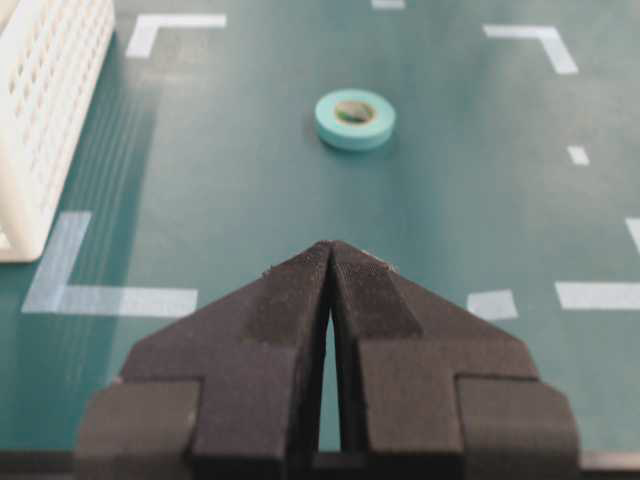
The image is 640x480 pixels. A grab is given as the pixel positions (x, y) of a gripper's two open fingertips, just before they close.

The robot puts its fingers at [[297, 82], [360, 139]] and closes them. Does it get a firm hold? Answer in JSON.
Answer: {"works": false, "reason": "finger_hits_object"}

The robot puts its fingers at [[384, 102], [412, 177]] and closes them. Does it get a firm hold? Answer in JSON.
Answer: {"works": false, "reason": "slips"}

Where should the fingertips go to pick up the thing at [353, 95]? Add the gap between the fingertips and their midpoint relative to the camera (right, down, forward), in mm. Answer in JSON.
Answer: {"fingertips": [[300, 118], [408, 129]], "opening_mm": 75, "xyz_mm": [31, -77, 436]}

